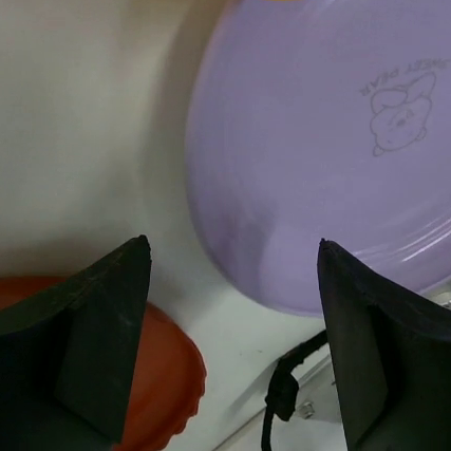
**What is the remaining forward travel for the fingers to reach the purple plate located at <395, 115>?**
0.052 metres

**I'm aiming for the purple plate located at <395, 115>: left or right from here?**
Right

